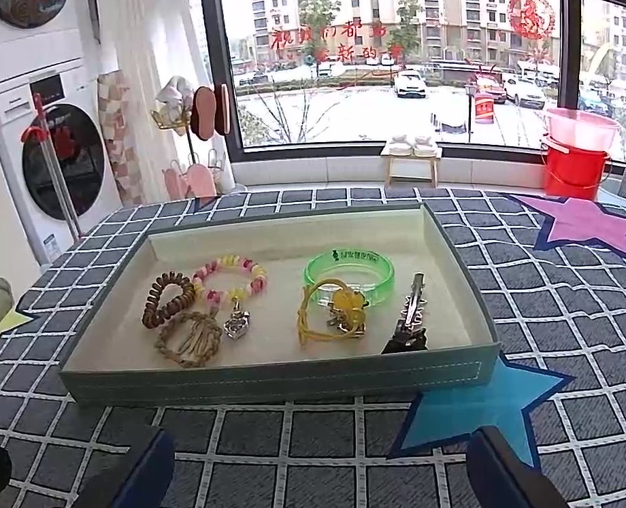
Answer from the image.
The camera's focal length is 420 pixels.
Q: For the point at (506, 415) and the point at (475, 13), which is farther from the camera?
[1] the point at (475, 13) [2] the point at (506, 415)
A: [1]
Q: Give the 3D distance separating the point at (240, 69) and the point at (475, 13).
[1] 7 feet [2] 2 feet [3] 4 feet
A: [3]
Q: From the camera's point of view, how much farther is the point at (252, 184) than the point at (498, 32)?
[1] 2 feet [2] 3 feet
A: [1]
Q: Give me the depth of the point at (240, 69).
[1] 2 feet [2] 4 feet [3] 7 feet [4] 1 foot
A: [3]
